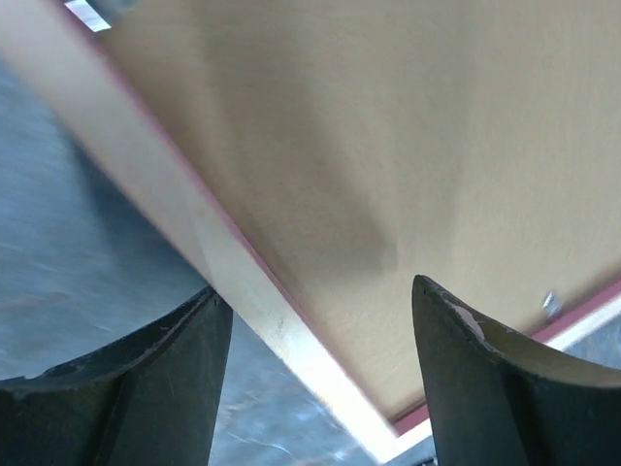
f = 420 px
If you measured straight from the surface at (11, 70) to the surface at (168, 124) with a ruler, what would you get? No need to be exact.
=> 4 centimeters
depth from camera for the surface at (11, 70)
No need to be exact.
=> 10 centimeters
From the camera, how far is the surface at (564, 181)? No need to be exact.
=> 18 centimeters
